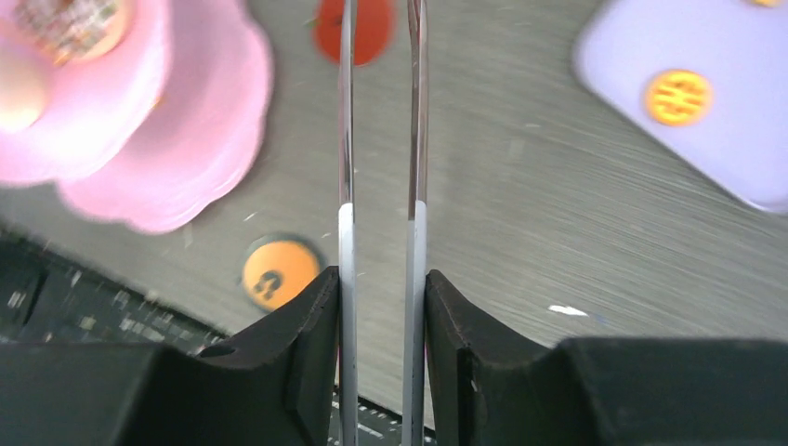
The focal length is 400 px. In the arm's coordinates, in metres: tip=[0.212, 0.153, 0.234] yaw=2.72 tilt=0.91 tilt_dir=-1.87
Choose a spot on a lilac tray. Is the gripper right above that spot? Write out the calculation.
Lilac tray: at (717, 39)
Where the gripper would land: (421, 254)
Error right in the image ≈ 0.247 m
Error up in the image ≈ 0.180 m
Image right, in the arm's axes = (cos(yaw), sin(yaw)) = (cos(2.72), sin(2.72)) = (-0.912, 0.409)
Image up, in the arm's axes = (-sin(yaw), cos(yaw)) = (-0.409, -0.912)
Move = error right * image right + error up * image up = 0.247 * (-0.912, 0.409) + 0.180 * (-0.409, -0.912) = (-0.299, -0.063) m
Target = tip + move = (0.212, 0.153) + (-0.299, -0.063) = (-0.087, 0.090) m
Distance to move = sqrt((-0.299)^2 + (-0.063)^2) = 0.306 m
Lined up (within 0.02 m)? 0.306 >= 0.02, so no
